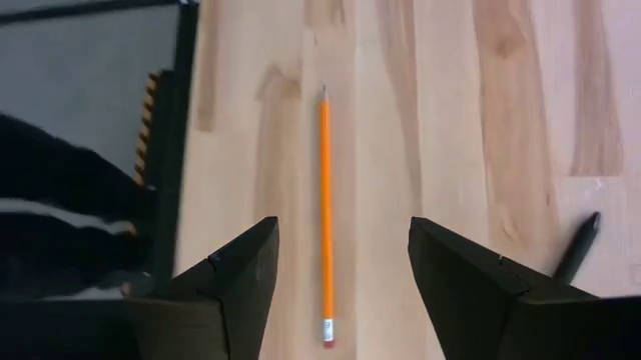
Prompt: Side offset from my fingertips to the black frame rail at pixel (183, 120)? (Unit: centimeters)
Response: Left 12.8 cm

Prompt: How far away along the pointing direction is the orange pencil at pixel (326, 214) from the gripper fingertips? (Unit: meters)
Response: 0.123 m

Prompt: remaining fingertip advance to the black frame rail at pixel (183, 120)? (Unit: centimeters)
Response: 18.6 cm

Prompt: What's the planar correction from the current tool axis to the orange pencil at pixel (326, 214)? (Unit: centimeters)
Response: Left 0.5 cm; down 5.7 cm

